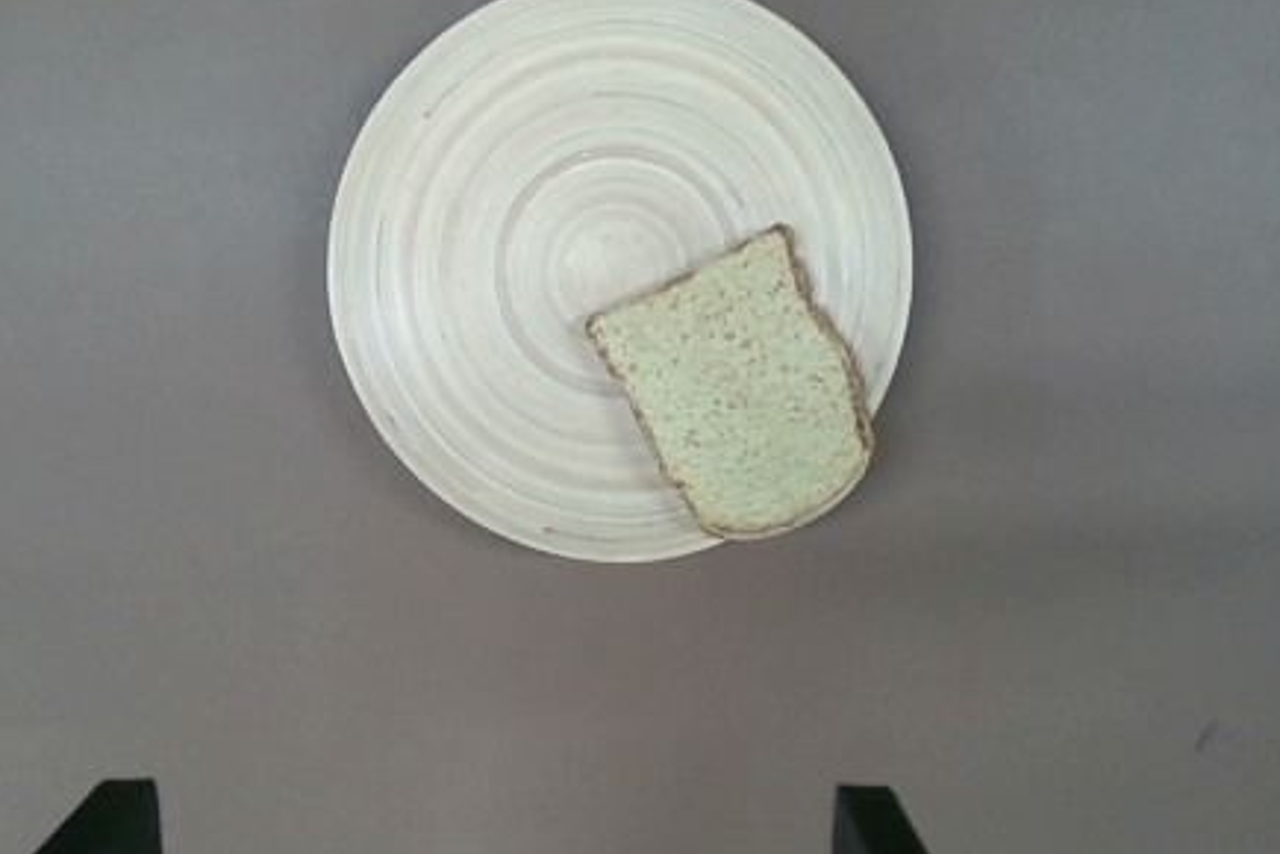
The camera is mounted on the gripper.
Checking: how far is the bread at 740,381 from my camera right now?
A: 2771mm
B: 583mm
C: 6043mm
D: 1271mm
B
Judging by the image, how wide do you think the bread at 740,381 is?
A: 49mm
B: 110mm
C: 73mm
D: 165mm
B
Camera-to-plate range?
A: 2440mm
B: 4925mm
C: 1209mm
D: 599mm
D
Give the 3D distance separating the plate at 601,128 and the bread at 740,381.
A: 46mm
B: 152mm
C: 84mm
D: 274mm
B
